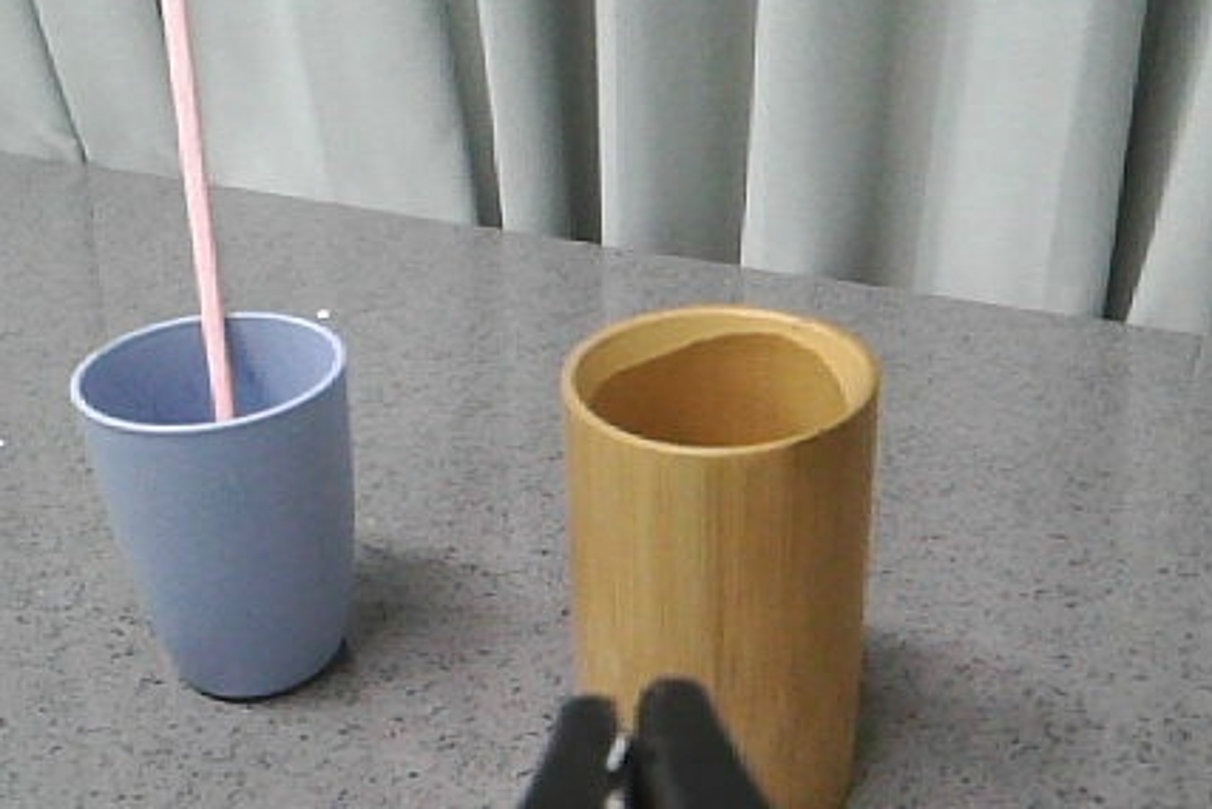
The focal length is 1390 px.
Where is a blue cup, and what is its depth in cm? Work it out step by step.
Pixel: (231, 515)
Edges: (108, 515), (351, 499)
Span in the image = sqrt((351 - 108)**2 + (515 - 499)**2) = 244 px
Actual span ~ 6.9 cm
Distance = focal length * actual span / span in the image = 1390 * 6.9 / 244 = 39.3 cm
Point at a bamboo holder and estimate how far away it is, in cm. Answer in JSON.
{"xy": [719, 424], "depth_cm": 39.5}
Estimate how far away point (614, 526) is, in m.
0.333
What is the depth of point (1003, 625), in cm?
46.7
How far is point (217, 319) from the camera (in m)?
0.438
